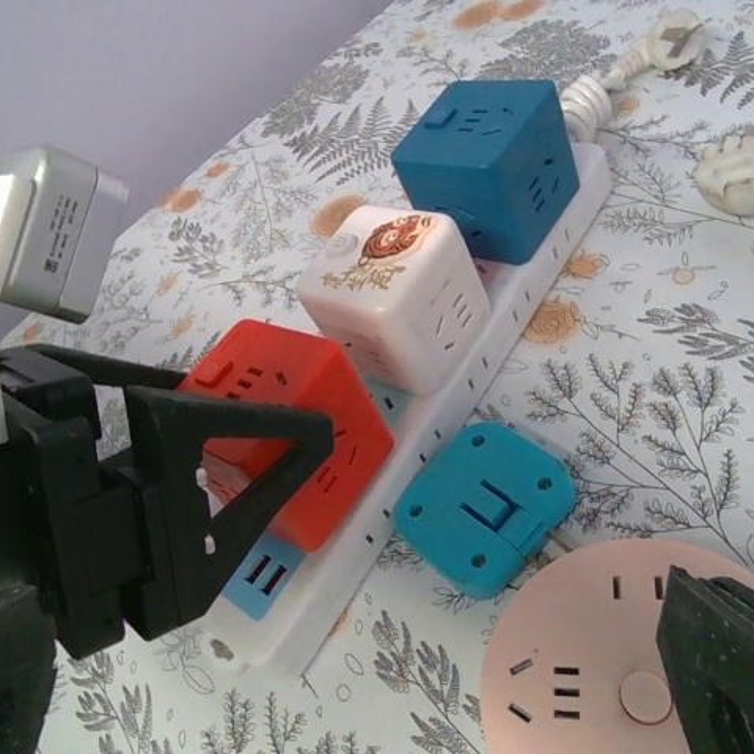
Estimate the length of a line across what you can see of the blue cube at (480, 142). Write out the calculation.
Physical size: about 8.0 cm
Edge pixels: (432, 104), (564, 210)
Apparent size = sqrt((564 - 432)^2 + (210 - 104)^2) = 169 px
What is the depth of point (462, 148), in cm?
29.3
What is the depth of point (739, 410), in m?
0.27
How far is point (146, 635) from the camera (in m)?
0.18
